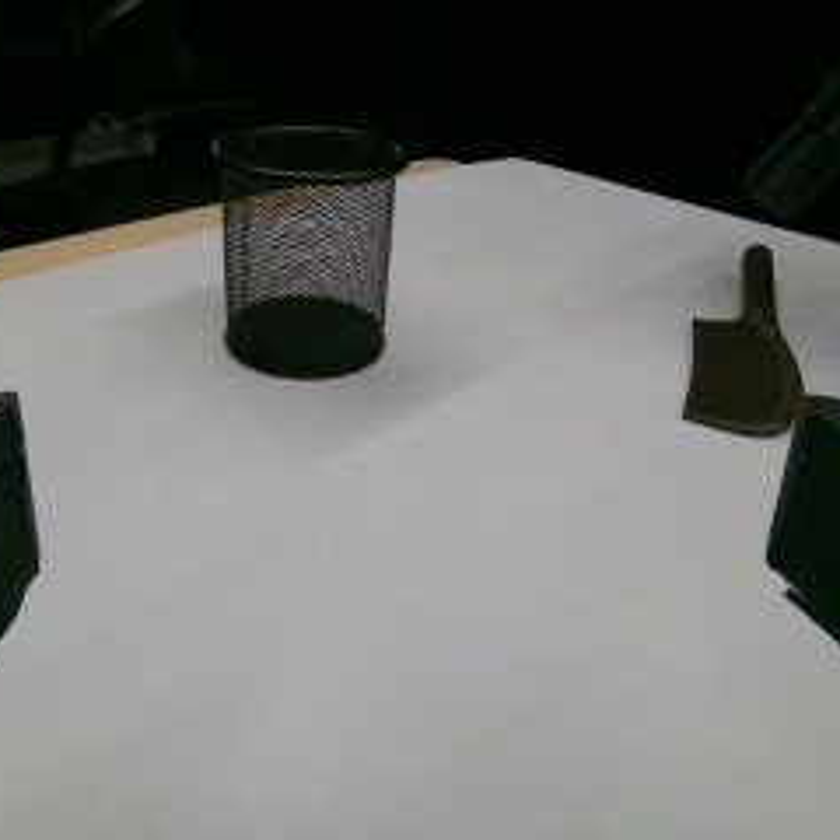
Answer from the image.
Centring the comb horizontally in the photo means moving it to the left.
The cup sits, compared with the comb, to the left in the photo.
